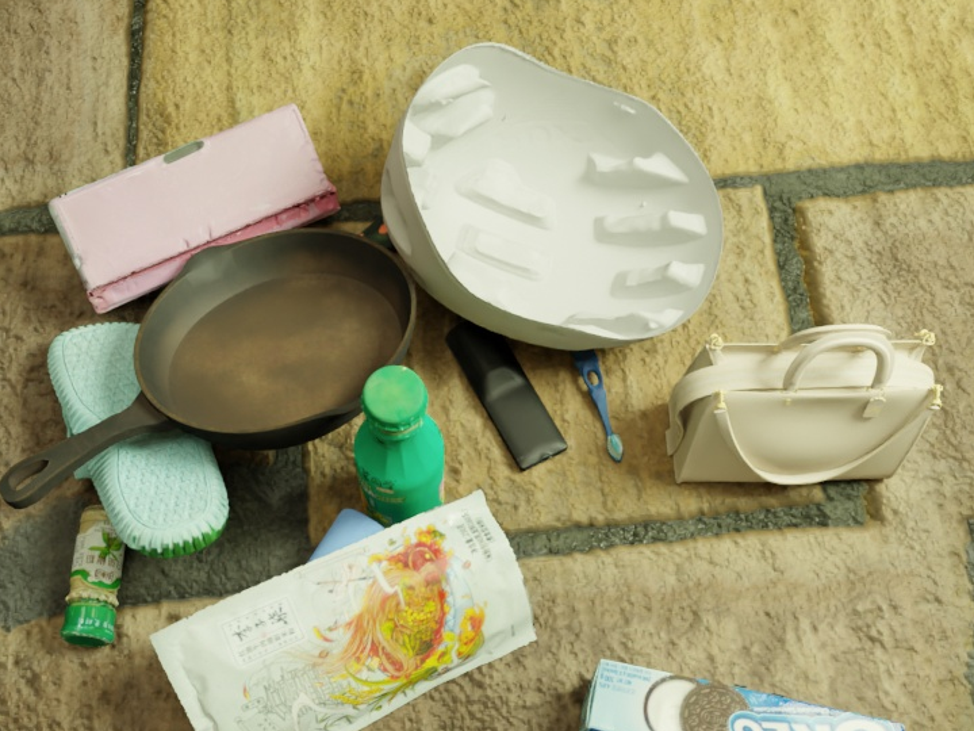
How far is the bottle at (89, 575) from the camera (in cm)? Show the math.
Endpoints: (101, 505), (82, 646)
Real span: about 11.4 cm
Apparent span = sqrt((101 - 82)^2 + (646 - 505)^2) = 142 px
Focal length: about 1240 px
Distance from the camera = focal length * real span / apparent span = 1240 * 11.4 / 142 = 99.5 cm
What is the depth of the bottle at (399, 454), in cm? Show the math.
Endpoints: (378, 369), (414, 515)
Real span: about 11.2 cm
Apparent span = sqrt((414 - 378)^2 + (515 - 369)^2) = 150 px
Distance from the camera = focal length * real span / apparent span = 1240 * 11.2 / 150 = 92.6 cm
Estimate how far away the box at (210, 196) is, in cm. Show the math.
Endpoints: (70, 259), (317, 152)
Real span: about 23.1 cm
Apparent span = sqrt((317 - 70)^2 + (259 - 152)^2) = 269 px
Distance from the camera = focal length * real span / apparent span = 1240 * 23.1 / 269 = 106.5 cm
